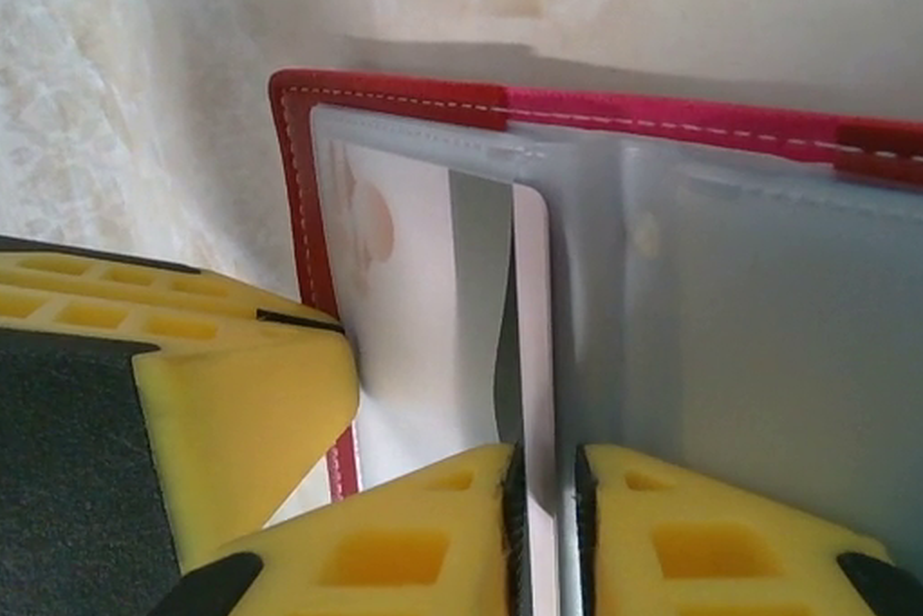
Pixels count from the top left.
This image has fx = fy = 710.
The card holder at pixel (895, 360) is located 1.9 inches from the end effector's fingertips.
